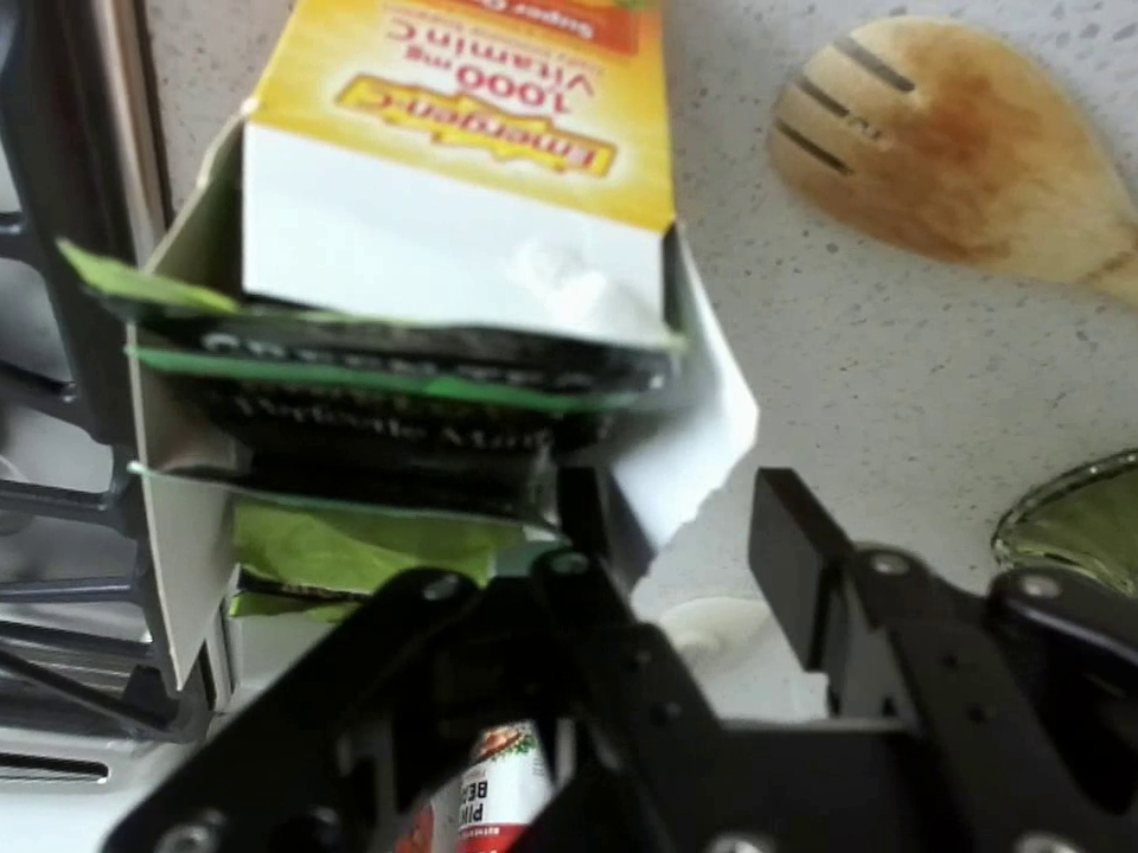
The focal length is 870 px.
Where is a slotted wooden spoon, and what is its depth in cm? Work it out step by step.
Position in the image: (935, 143)
Edges: (1008, 275), (1069, 99)
Size in the image = sqrt((1069 - 1008)**2 + (275 - 99)**2) = 186 px
Real size ~ 5.0 cm
Depth = focal length * real size / size in the image = 870 * 5.0 / 186 = 23.4 cm
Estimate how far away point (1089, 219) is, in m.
0.233
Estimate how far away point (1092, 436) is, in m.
0.325
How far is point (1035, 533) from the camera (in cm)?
36.2
